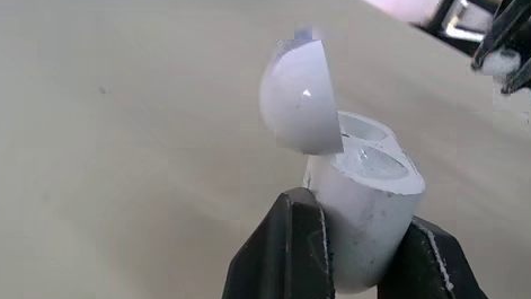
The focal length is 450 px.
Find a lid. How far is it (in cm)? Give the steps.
Pixel: (298, 106)
Edges: (287, 41), (306, 153)
Apparent size = √((306 - 287)² + (153 - 41)²) = 114 px
Actual size ≈ 2.0 cm
Distance from the camera = focal length × actual size / apparent size = 450 × 2.0 / 114 = 7.9 cm
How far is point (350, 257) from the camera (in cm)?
8.1
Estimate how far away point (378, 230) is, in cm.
7.8
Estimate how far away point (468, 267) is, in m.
0.072
